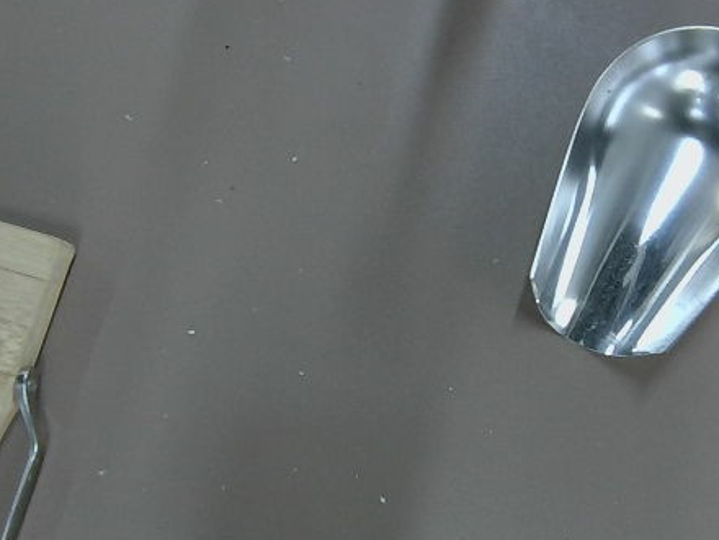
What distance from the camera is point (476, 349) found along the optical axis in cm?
34.7

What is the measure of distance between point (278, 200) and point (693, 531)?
243 millimetres

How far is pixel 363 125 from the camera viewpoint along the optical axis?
1.218 ft

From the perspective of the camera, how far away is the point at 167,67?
386 mm

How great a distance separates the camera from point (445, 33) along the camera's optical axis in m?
0.38

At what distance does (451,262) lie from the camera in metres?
0.35

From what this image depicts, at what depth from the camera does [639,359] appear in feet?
1.11

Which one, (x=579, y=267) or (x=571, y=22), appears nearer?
(x=579, y=267)

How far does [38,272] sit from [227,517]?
14.1 centimetres

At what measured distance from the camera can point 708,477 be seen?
32.6 centimetres

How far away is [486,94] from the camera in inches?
14.50

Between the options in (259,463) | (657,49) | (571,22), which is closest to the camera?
(657,49)

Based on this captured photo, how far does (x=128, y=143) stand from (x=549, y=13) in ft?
0.71

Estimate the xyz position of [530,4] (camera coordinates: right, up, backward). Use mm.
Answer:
(86, 133, -375)

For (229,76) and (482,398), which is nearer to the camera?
(482,398)

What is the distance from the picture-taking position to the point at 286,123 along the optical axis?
1.230 ft

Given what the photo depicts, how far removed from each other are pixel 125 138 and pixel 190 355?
11.3 centimetres

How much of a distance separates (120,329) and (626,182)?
24.2 cm

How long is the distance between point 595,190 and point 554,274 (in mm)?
41

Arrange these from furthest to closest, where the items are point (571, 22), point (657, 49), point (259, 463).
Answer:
point (571, 22) → point (259, 463) → point (657, 49)

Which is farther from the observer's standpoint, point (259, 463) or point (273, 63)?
point (273, 63)

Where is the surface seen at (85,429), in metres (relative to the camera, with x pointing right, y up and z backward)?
(-0.125, -0.073, -0.357)

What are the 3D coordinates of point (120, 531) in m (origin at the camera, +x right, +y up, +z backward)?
(-0.107, -0.117, -0.347)
